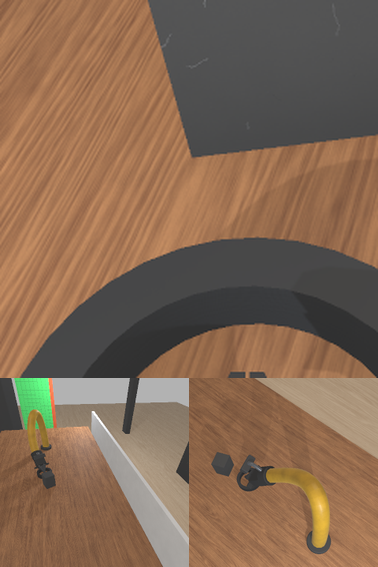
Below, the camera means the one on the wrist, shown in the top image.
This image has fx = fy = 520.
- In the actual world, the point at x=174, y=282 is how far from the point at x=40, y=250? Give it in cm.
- about 5.6 centimeters
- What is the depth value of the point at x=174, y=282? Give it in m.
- about 0.112 meters
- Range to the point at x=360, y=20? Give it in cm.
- about 12.1 centimeters
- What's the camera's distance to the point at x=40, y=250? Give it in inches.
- about 6.0 inches
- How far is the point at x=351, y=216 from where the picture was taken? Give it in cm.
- about 14.0 centimeters
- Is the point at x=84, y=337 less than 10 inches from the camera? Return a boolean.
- true
